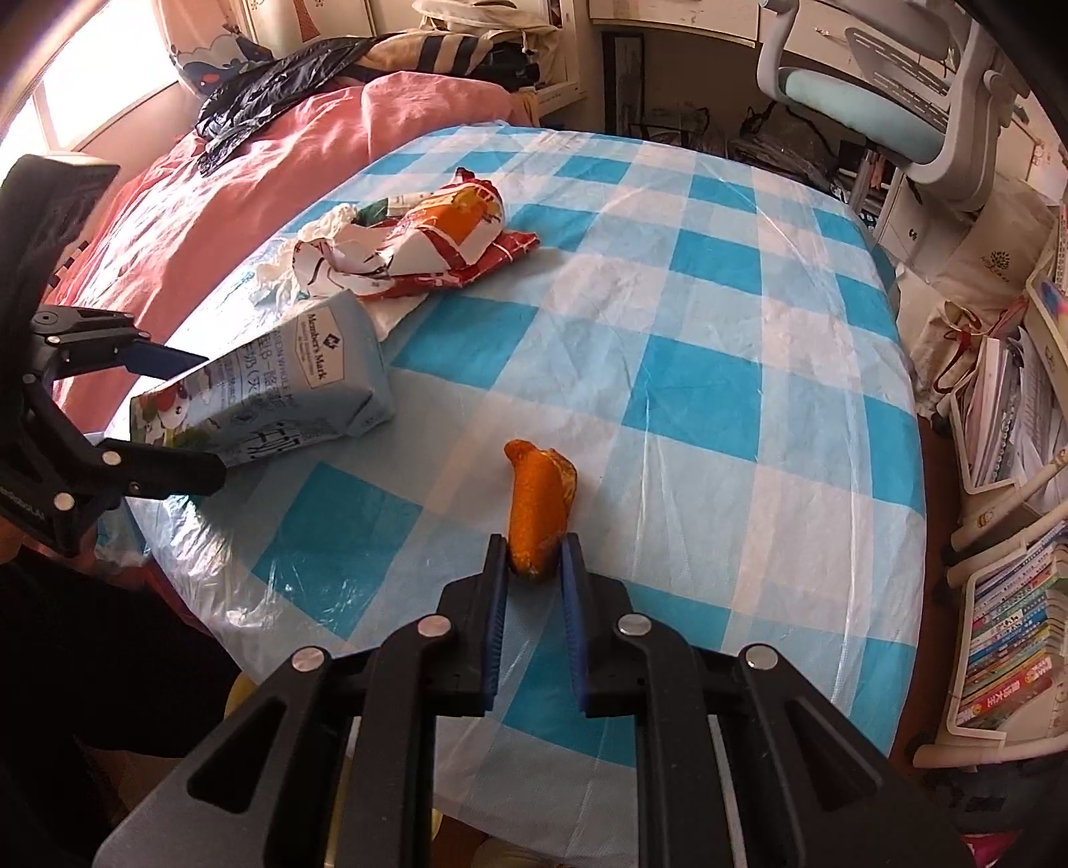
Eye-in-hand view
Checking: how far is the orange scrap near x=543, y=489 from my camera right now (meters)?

approx. 0.125 meters

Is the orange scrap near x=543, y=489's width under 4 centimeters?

yes

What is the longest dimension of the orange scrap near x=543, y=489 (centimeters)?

approx. 4.0 centimeters

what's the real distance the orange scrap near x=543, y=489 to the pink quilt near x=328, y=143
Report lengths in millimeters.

approx. 507 millimeters

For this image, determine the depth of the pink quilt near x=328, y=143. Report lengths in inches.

approx. 13.6 inches

